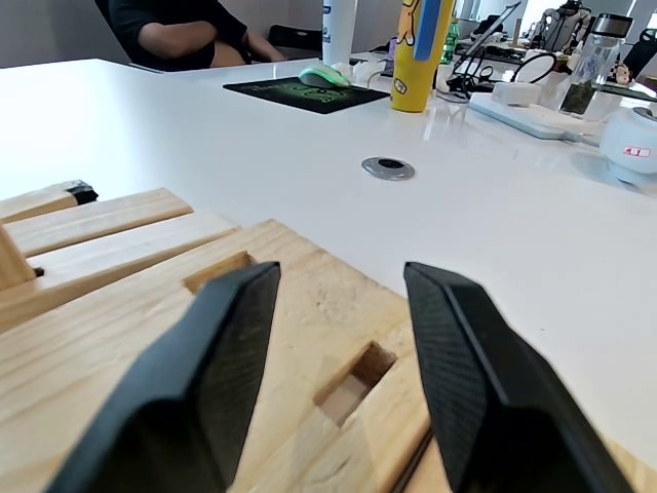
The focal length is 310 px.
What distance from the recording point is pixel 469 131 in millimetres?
503

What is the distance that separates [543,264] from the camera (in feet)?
0.73

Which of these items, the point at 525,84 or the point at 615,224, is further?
the point at 525,84

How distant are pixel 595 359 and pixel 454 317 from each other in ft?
0.48

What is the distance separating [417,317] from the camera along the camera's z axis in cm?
9.2

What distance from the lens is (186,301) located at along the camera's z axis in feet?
0.45

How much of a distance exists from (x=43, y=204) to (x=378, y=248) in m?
0.23

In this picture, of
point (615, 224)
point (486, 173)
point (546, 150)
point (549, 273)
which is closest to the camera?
point (549, 273)

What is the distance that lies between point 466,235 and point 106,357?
236mm

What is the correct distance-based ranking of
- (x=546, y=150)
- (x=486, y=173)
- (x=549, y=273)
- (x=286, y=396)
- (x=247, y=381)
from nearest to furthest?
(x=247, y=381), (x=286, y=396), (x=549, y=273), (x=486, y=173), (x=546, y=150)

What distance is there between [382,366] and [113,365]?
99mm

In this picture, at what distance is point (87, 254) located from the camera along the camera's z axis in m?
0.16

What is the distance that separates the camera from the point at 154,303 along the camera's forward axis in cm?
13.4

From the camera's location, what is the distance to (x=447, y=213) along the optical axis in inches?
10.73

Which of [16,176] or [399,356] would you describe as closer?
[399,356]

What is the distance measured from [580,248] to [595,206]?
10.4 centimetres

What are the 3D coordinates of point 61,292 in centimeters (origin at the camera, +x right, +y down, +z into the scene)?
(-12.3, 1.4, 14.0)

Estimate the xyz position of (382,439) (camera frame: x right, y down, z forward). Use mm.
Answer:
(16, 57, 100)

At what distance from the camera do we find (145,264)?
16.1cm

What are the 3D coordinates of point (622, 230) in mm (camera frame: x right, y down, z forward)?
(255, -27, 273)

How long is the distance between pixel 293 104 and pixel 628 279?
518mm

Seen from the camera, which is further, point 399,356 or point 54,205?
point 54,205

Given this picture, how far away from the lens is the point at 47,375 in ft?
0.35
